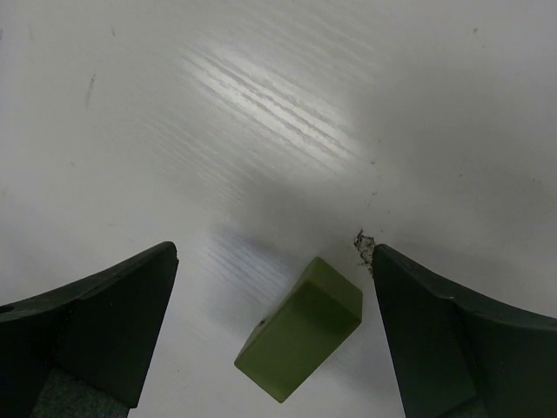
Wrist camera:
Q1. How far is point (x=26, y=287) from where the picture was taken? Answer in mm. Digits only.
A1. 221

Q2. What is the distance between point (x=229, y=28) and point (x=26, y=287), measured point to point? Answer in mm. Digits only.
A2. 208

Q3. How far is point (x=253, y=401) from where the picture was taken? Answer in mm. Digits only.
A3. 197

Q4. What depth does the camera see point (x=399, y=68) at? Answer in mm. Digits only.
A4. 145

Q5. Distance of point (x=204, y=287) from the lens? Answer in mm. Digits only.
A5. 190

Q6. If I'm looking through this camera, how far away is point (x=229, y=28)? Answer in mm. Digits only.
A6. 158

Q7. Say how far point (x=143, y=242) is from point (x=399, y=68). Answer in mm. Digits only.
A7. 159

